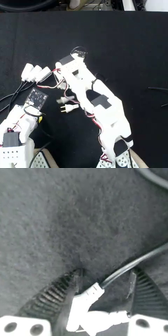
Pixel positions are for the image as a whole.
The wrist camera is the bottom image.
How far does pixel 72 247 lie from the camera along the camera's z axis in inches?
4.05

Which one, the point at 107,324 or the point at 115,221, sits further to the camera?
the point at 107,324

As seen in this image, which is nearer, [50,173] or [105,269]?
[50,173]

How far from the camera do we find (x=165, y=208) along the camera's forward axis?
0.090 metres

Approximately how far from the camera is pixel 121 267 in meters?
0.113

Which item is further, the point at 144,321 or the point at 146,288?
the point at 146,288

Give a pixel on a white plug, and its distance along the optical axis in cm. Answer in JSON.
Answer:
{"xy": [85, 309], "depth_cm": 12.6}

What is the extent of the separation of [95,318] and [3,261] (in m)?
0.086

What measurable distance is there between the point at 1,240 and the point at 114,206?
2.77 inches

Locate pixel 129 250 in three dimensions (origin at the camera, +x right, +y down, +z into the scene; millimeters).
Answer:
(30, -1, 105)

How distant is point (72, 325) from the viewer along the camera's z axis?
134 mm

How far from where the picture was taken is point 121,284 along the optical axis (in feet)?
0.404

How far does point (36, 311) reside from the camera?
84 mm

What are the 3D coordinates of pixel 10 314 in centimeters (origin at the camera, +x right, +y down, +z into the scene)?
(-6.2, 5.2, 13.8)

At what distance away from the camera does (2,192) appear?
3.30 inches

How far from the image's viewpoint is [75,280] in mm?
109

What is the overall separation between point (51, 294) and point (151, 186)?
0.083 m

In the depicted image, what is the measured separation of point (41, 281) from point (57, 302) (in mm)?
33
